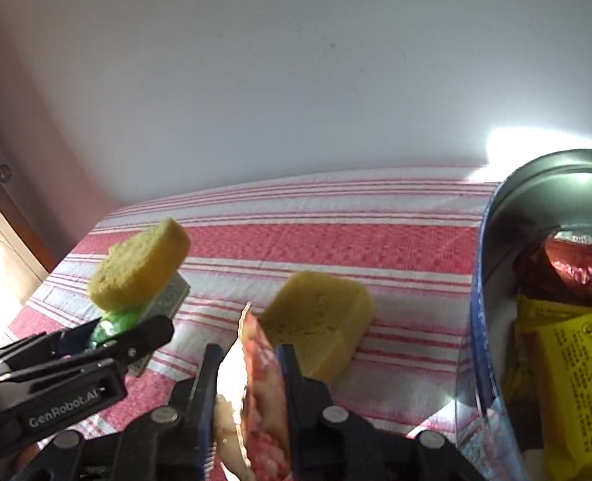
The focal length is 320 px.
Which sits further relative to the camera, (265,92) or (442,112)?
(265,92)

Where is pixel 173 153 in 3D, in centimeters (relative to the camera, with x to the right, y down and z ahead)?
(-17.1, -12.8, 42.3)

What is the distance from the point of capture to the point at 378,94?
0.941 ft

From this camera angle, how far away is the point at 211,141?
390mm

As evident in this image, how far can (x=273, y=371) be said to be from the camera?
0.094 meters

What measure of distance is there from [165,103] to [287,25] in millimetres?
196

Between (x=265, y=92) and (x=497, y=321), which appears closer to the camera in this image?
(x=497, y=321)

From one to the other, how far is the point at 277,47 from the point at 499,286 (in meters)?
0.285

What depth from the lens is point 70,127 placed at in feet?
1.461

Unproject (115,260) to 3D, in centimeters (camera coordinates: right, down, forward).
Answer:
(-10.9, 1.0, 17.3)

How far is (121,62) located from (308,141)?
27.5 centimetres

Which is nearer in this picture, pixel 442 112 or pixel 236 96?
pixel 442 112

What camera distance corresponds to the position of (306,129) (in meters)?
0.339

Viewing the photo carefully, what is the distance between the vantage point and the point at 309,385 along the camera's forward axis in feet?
0.299

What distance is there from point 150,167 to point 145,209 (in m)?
0.067

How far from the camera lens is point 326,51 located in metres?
0.273

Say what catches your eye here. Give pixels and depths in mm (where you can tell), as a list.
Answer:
- yellow packet [590,382]
- round blue tin [478,313]: 91 mm
- pink-and-white snack packet [259,419]: 76 mm
- red foil packet [575,266]

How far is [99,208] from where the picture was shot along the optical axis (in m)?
0.578
